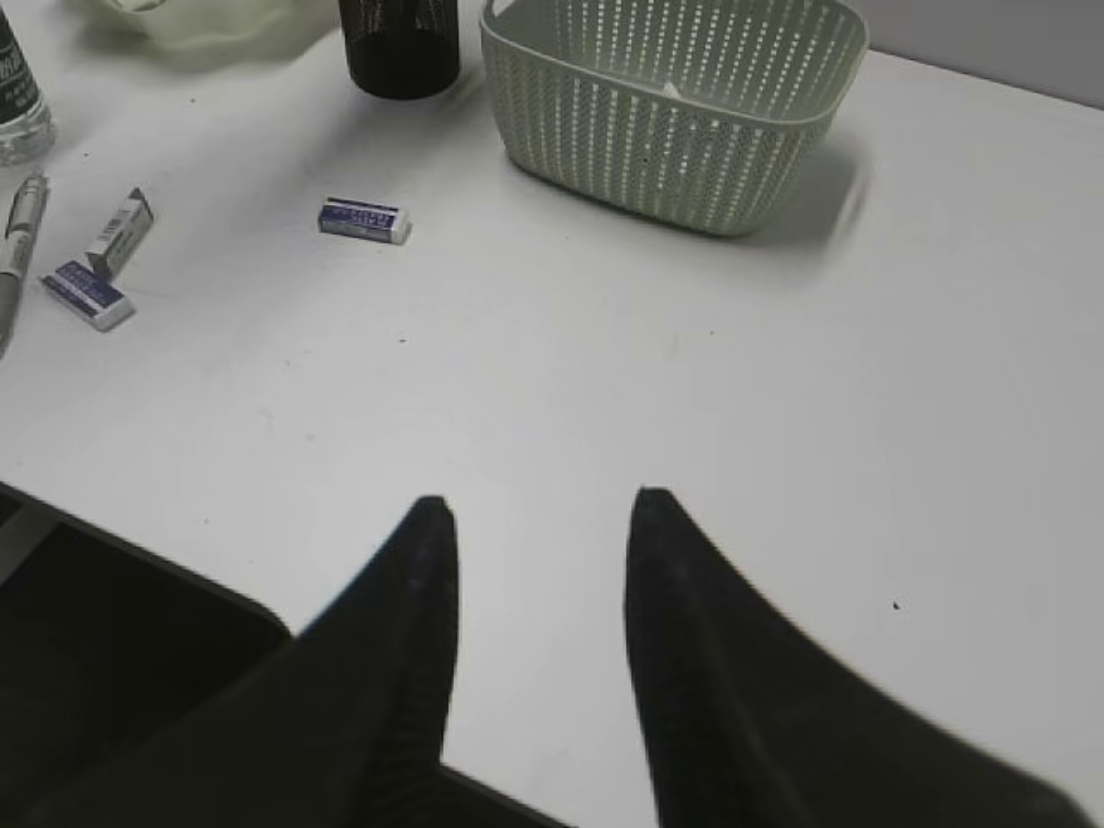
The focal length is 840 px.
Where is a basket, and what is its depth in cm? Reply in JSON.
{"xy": [677, 111], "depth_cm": 43.2}
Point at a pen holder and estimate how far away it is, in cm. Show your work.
Position in the image: (401, 42)
Edge pixels: (347, 50), (457, 50)
Size in the image = 457 − 347 = 110 px
Physical size ≈ 7.2 cm
Distance from the camera = focal length × physical size ÷ size in the image = 840 × 7.2 ÷ 110 = 55.0 cm
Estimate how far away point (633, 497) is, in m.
0.386
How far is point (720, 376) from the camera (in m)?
0.434
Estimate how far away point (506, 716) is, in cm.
32.5
